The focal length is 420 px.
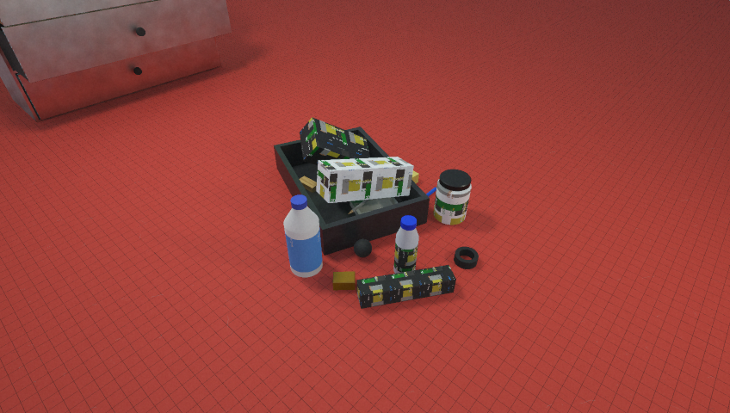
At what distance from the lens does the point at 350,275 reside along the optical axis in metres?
0.829

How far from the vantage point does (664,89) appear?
5.323ft

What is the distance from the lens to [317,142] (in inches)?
39.40

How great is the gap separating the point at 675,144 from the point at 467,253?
89.0 centimetres

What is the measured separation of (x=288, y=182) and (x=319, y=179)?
18.2cm

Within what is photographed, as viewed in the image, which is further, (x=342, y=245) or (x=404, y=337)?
(x=342, y=245)

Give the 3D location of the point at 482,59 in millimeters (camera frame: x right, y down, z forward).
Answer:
(532, -665, 1882)

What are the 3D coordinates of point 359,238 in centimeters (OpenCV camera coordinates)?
(-1.2, 7.2, 92.3)

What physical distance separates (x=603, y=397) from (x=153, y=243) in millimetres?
924

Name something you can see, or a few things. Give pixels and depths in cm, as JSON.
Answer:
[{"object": "box", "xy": [405, 286], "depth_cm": 78.7}, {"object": "jar", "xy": [452, 196], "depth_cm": 92.8}, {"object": "bottle", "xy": [406, 245], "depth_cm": 79.9}, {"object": "ball", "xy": [362, 248], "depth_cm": 87.6}]

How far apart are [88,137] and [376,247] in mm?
1027

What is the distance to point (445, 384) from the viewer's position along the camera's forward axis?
26.67 inches

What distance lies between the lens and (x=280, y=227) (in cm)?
97.8

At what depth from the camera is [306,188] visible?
3.570 feet

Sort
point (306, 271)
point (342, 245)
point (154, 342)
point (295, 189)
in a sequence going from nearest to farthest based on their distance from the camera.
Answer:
point (154, 342)
point (306, 271)
point (342, 245)
point (295, 189)

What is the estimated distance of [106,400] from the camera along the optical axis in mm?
654

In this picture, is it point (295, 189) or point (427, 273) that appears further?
point (295, 189)

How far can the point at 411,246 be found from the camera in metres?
0.801
